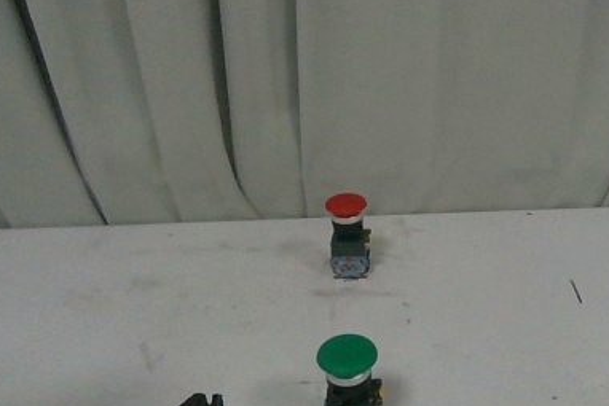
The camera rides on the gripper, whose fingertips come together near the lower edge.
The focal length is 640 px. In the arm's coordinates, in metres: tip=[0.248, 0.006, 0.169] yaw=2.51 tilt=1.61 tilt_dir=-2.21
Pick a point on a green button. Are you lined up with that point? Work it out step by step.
Green button: at (348, 390)
Spot straight below the gripper: below the image
Error right in the image ≈ -0.046 m
Error up in the image ≈ 0.241 m
Image right, in the arm's axes = (cos(yaw), sin(yaw)) = (cos(2.51), sin(2.51)) = (-0.807, 0.590)
Image up, in the arm's axes = (-sin(yaw), cos(yaw)) = (-0.590, -0.807)
Move = error right × image right + error up × image up = -0.046 × (-0.807, 0.590) + 0.241 × (-0.590, -0.807) = (-0.105, -0.222) m
Goal = tip + move = (0.248, 0.006) + (-0.105, -0.222) = (0.143, -0.216) m
Length of the move = √((-0.105)² + (-0.222)²) = 0.246 m
Lined up (within 0.02 m)? 0.246 ≥ 0.02, so no
